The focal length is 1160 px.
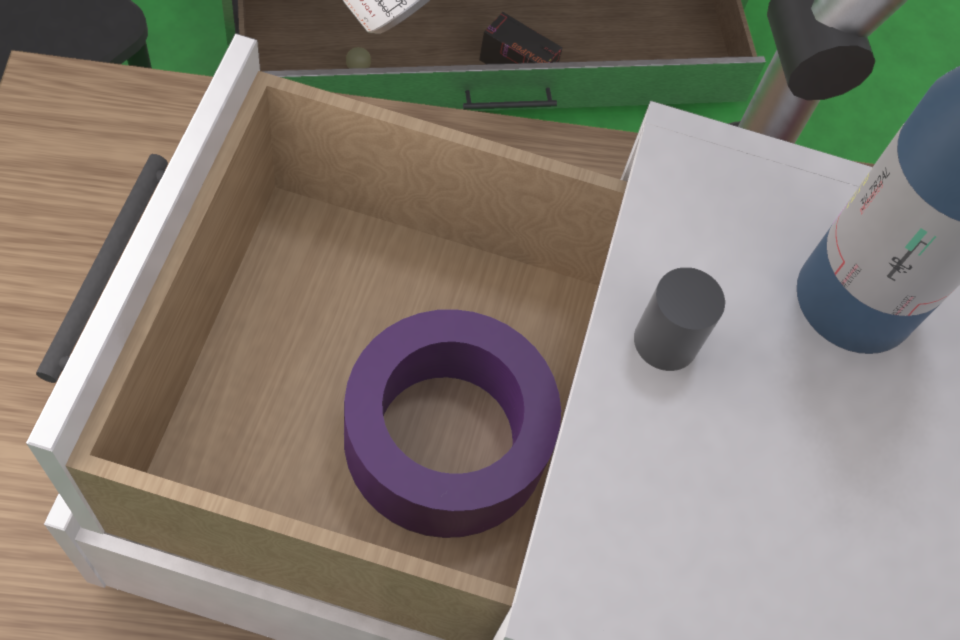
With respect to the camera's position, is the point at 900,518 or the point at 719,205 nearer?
the point at 900,518

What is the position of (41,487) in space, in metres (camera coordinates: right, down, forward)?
(-0.297, 0.113, 0.787)

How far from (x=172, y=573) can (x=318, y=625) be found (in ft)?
0.29

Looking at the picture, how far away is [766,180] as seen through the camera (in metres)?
0.59

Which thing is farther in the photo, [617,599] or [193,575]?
[193,575]

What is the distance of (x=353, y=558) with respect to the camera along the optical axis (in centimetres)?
52.6

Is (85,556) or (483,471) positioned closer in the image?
(483,471)

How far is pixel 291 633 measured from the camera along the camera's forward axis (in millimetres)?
711

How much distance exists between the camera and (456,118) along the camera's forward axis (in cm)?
96.6

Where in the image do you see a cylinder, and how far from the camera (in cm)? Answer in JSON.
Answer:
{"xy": [679, 318], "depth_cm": 50.1}

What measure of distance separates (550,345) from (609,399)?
0.556 feet

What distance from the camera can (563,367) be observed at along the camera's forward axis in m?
0.69

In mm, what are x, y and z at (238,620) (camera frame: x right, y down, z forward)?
(-150, 187, 723)

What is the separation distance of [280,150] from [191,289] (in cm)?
11.8

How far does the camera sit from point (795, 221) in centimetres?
58.3

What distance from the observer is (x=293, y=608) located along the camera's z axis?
25.61 inches

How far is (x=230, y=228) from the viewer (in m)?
0.65

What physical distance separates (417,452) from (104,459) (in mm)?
176
